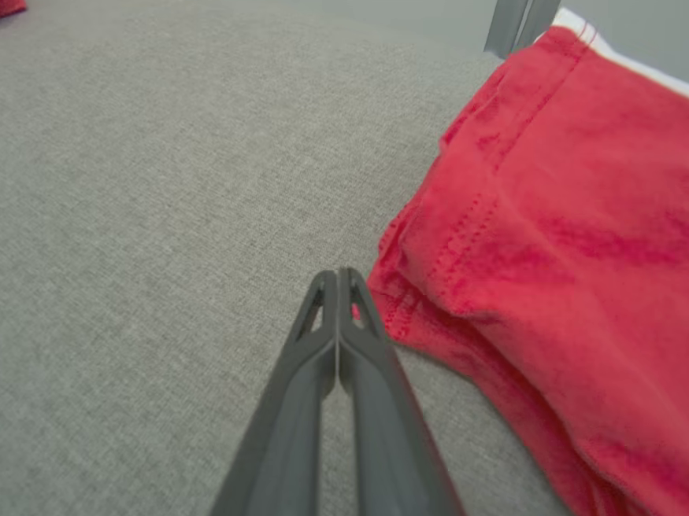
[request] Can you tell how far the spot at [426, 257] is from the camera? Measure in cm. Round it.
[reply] 11 cm
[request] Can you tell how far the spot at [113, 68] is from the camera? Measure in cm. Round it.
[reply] 25 cm
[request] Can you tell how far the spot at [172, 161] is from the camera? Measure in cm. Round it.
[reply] 19 cm
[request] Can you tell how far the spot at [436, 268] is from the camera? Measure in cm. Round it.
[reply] 11 cm
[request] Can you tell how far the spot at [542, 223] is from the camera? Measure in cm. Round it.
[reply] 12 cm
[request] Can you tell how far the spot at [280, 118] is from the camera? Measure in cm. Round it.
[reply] 21 cm
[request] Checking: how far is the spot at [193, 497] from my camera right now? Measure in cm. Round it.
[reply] 11 cm
